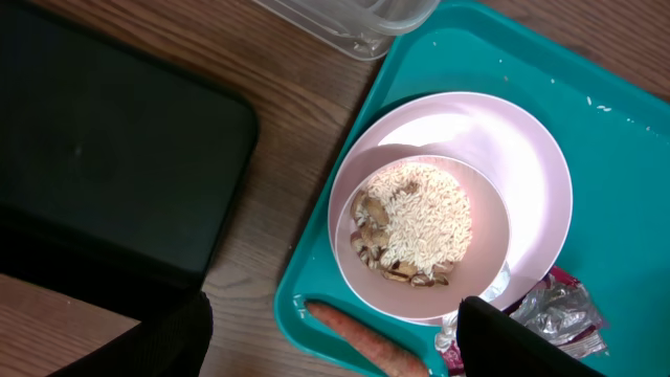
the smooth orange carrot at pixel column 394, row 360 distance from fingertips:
22.6 centimetres.
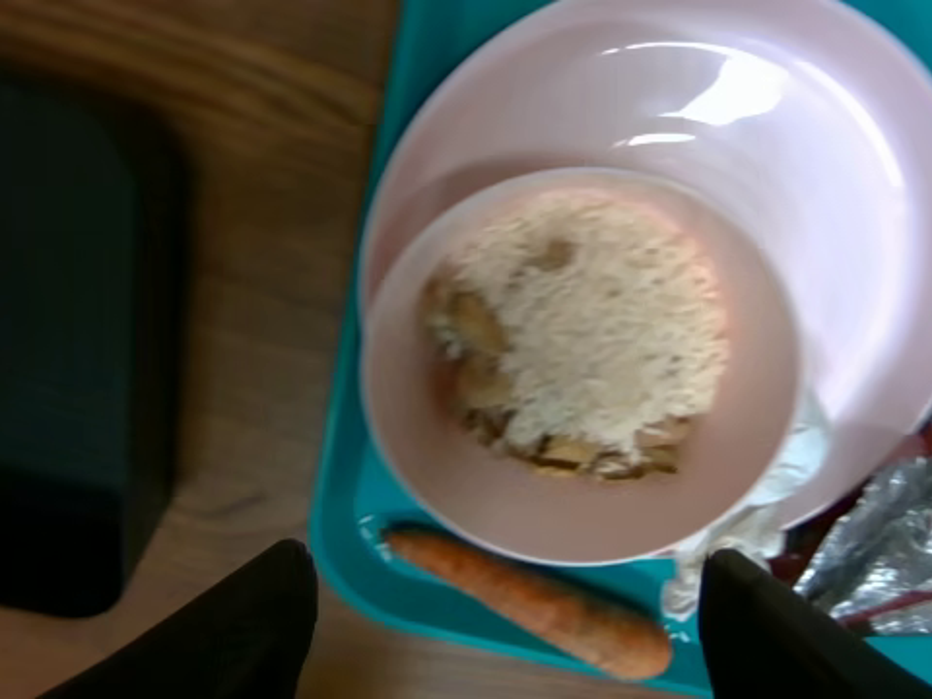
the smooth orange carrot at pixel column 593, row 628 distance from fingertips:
17.0 centimetres.
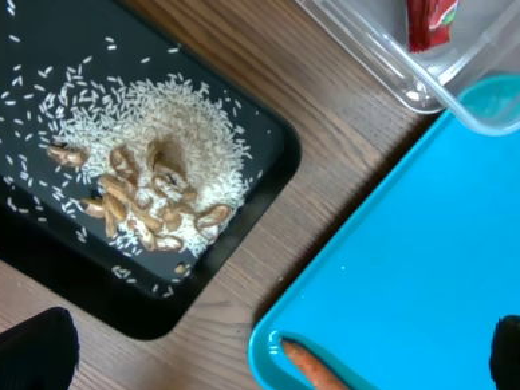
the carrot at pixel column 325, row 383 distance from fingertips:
27.6 centimetres.
